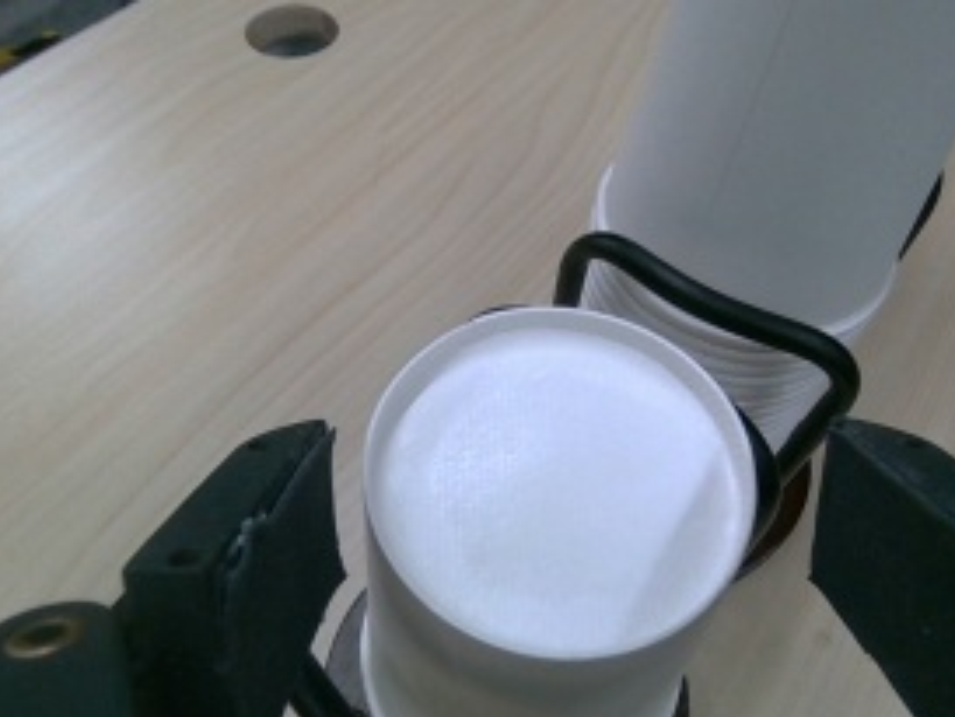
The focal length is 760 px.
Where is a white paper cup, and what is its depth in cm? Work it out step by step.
Pixel: (561, 466)
Edge pixels: (365, 477), (702, 625)
Apparent size = √((702 − 365)² + (625 − 477)²) = 368 px
Physical size ≈ 4.6 cm
Depth = focal length × physical size ÷ apparent size = 760 × 4.6 ÷ 368 = 9.5 cm
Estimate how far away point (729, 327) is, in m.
0.15
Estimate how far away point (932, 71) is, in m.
0.12
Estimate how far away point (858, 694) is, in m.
0.24
